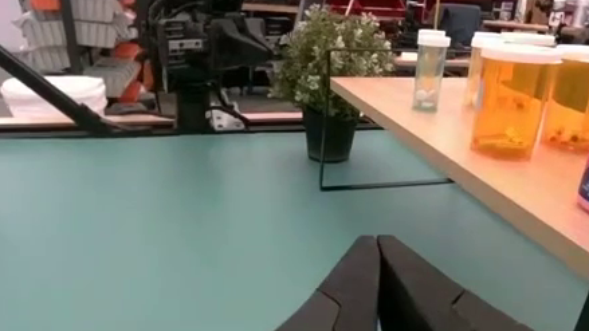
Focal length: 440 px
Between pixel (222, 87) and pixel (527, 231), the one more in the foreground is pixel (527, 231).
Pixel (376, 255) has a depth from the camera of 89 millimeters.
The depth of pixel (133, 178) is 574 millimeters.
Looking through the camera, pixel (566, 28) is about 2910 millimeters away.
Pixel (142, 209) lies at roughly 498 millimeters from the camera.
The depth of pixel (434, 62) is 354 millimeters.
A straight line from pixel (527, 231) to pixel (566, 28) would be 3410 millimeters long.
